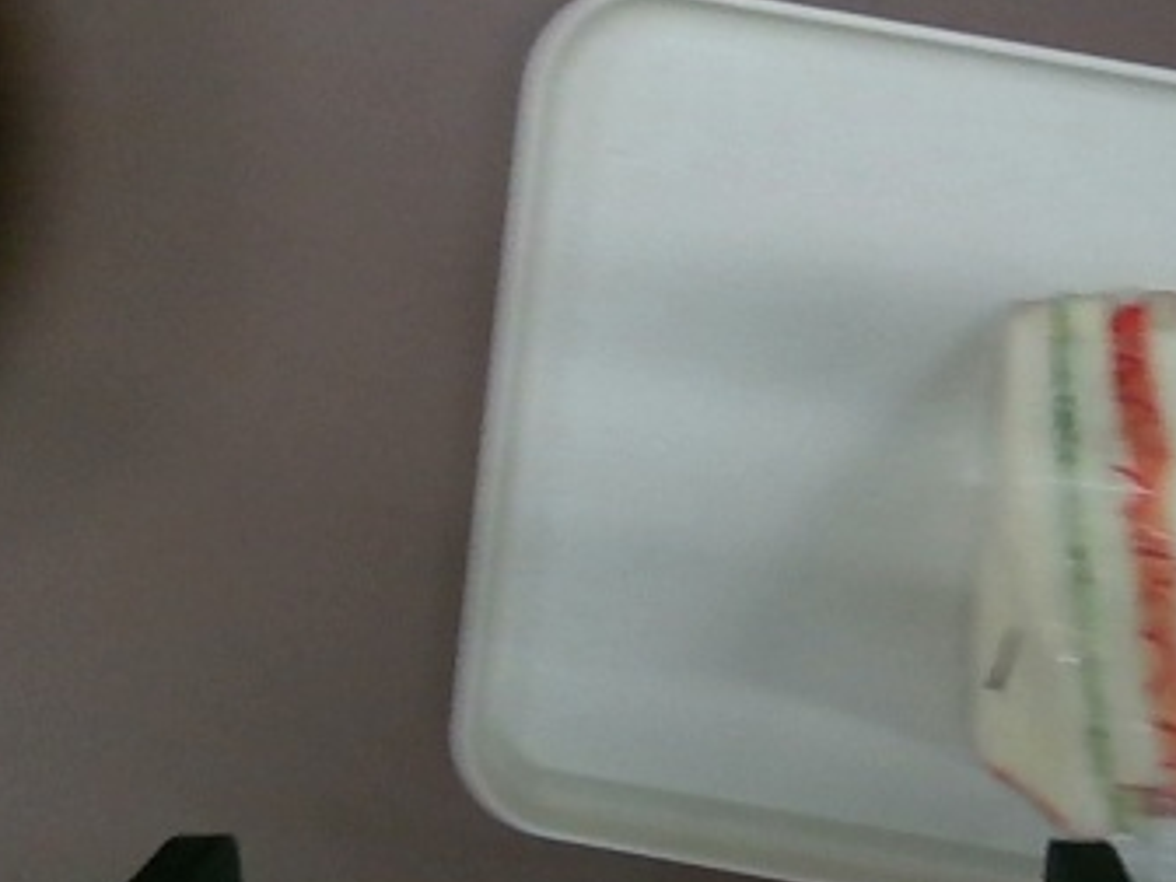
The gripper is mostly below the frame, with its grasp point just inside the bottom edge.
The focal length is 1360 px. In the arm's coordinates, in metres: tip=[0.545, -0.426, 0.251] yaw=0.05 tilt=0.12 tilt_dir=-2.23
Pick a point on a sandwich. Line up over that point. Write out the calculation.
Sandwich: pixel (1111, 561)
Spot straight below the gripper: (775, 385)
Offset right in the picture: about 0.090 m
Offset up in the picture: about -0.037 m
Picture right, in the arm's axes = (cos(yaw), sin(yaw)) = (cos(0.05), sin(0.05)) = (0.999, 0.050)
Picture up, in the arm's axes = (-sin(yaw), cos(yaw)) = (-0.050, 0.999)
Move = offset right * picture right + offset up * picture up = 0.090 * (0.999, 0.050) + (-0.037) * (-0.050, 0.999) = (0.092, -0.032) m
New position = tip + move = (0.545, -0.426) + (0.092, -0.032) = (0.637, -0.458) m
Distance to move = sqrt(0.092^2 + (-0.032)^2) = 0.097 m
Lined up to begin with (within 0.02 m)? 0.097 >= 0.02, so no
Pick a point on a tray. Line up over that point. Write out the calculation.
Tray: pixel (747, 337)
Spot straight below the gripper: (775, 385)
Offset right in the picture: about -0.008 m
Offset up in the picture: about 0.014 m
Picture right, in the arm's axes = (cos(yaw), sin(yaw)) = (cos(0.05), sin(0.05)) = (0.999, 0.050)
Picture up, in the arm's axes = (-sin(yaw), cos(yaw)) = (-0.050, 0.999)
Move = offset right * picture right + offset up * picture up = -0.008 * (0.999, 0.050) + 0.014 * (-0.050, 0.999) = (-0.009, 0.014) m
New position = tip + move = (0.545, -0.426) + (-0.009, 0.014) = (0.536, -0.412) m
Distance to move = sqrt((-0.009)^2 + 0.014^2) = 0.017 m
Lined up to begin with (within 0.02 m)? 0.017 < 0.02, so yes
